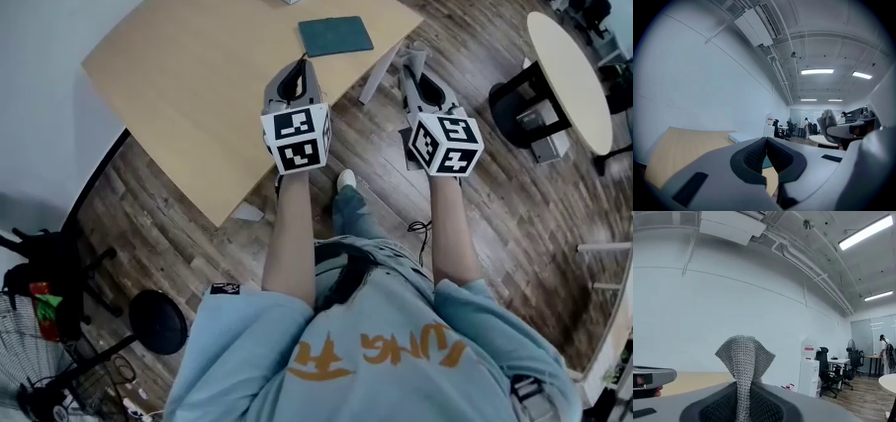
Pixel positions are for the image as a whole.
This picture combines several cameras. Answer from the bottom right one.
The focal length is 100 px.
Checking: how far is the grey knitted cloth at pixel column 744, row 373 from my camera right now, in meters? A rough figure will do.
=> 0.09 meters.
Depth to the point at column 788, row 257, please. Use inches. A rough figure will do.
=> 71 inches.
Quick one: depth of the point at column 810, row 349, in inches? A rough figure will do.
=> 72 inches.
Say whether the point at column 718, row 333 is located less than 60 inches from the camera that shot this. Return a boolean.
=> True
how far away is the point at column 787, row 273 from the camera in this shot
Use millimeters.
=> 2398 millimeters.
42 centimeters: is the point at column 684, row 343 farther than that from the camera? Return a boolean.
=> True
